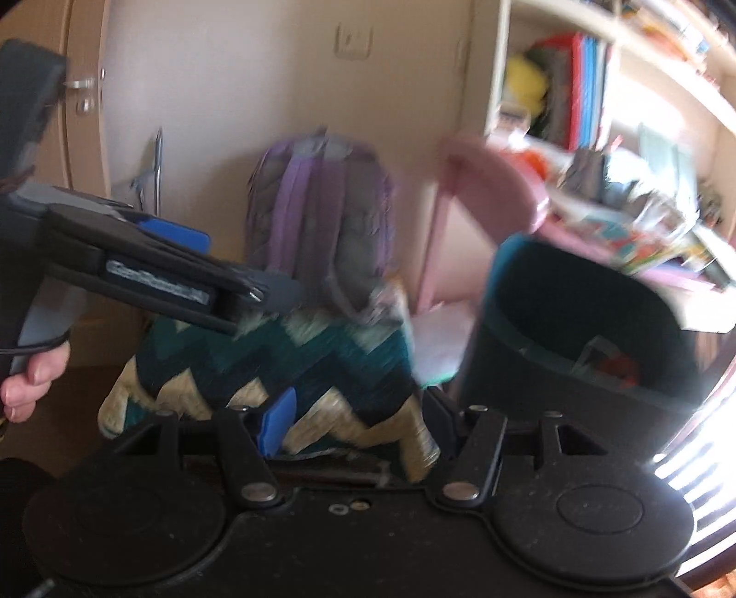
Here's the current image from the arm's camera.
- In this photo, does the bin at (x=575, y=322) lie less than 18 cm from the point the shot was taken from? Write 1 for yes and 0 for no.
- 0
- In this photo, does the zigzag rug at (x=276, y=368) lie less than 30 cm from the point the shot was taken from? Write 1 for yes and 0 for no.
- 0
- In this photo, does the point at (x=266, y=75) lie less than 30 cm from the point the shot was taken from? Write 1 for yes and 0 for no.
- 0
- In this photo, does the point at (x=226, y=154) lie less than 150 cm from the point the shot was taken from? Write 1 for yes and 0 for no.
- 1
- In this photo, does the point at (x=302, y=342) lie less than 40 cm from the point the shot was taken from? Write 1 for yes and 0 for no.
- 0
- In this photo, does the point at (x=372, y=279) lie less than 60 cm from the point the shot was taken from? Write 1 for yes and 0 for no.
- 0
